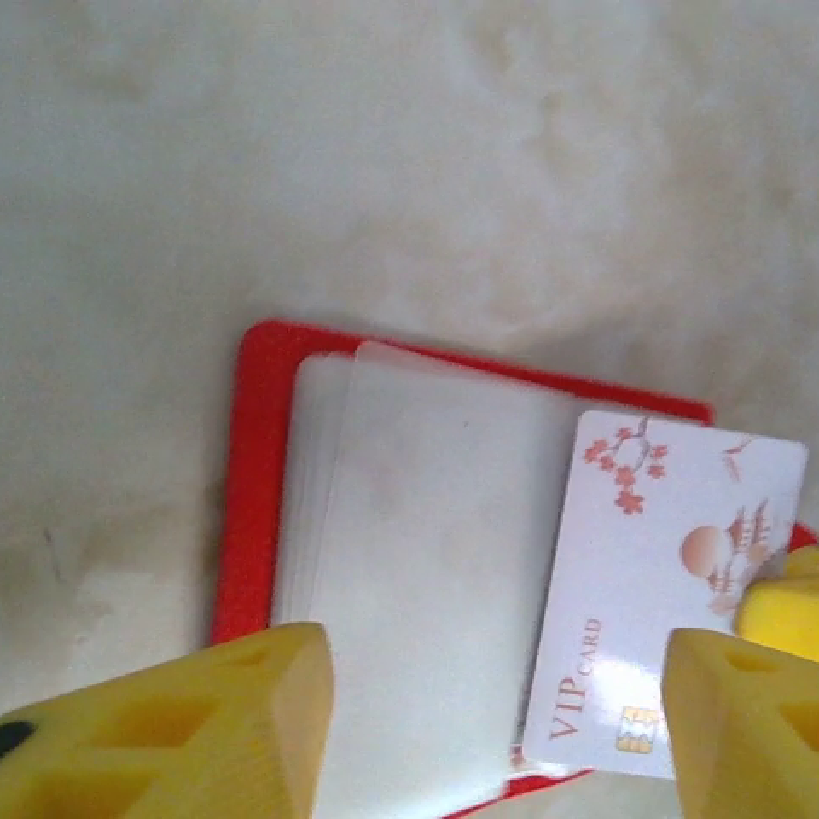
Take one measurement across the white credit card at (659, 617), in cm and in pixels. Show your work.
Real size: about 8.5 cm
Edges: (632, 774), (694, 424)
Size in the image = sqrt((694 - 632)^2 + (774 - 424)^2) = 355 px
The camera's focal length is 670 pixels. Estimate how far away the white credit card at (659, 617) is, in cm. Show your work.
Depth = focal length * real size / size in the image = 670 * 8.5 / 355 = 16.0 cm
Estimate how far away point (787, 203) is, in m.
0.26
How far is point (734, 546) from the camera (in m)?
0.16
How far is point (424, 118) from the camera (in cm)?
14.4
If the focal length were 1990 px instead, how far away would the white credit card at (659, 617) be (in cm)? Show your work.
Depth = focal length * real size / size in the image = 1990 * 8.5 / 355 = 47.6 cm
